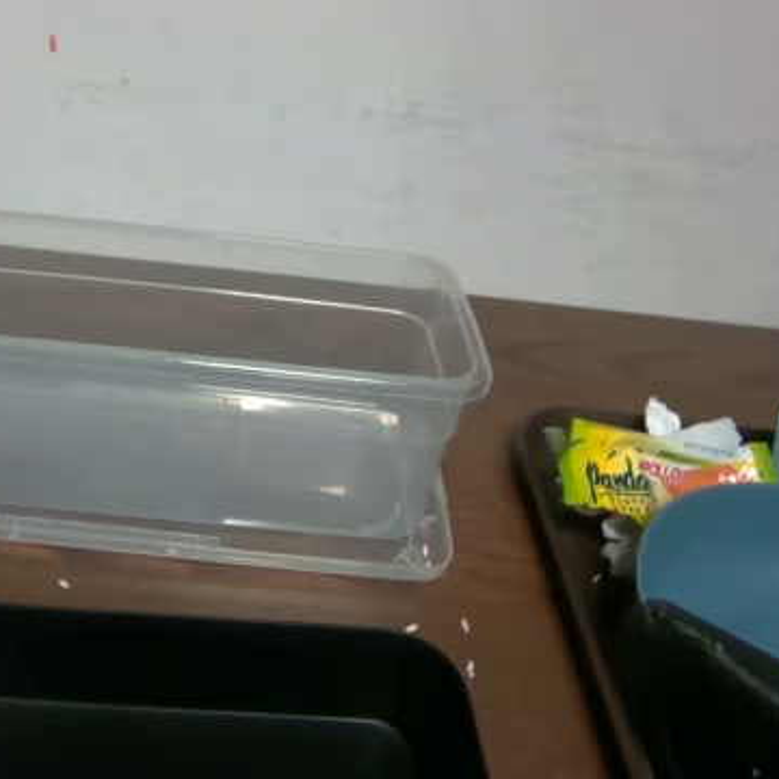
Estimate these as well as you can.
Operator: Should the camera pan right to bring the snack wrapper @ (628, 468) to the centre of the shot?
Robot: yes
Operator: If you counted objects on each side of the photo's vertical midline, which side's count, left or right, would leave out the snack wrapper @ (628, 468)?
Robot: left
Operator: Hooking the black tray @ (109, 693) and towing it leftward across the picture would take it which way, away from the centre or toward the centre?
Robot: away from the centre
